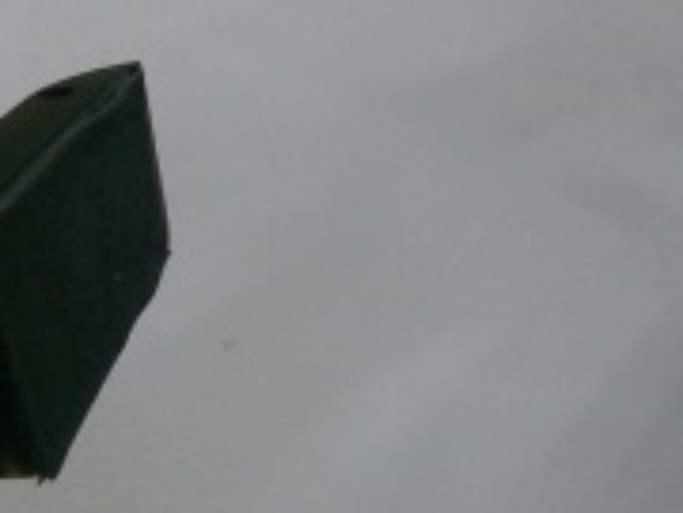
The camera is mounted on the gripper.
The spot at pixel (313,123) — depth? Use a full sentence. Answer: The camera sees the spot at pixel (313,123) at a depth of 284 mm.
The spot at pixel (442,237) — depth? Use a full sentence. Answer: The camera sees the spot at pixel (442,237) at a depth of 267 mm.
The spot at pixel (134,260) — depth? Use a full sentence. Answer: The camera sees the spot at pixel (134,260) at a depth of 101 mm.
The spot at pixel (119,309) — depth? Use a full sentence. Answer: The camera sees the spot at pixel (119,309) at a depth of 97 mm.
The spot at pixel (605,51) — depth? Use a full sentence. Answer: The camera sees the spot at pixel (605,51) at a depth of 355 mm.
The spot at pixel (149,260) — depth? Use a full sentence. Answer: The camera sees the spot at pixel (149,260) at a depth of 104 mm.
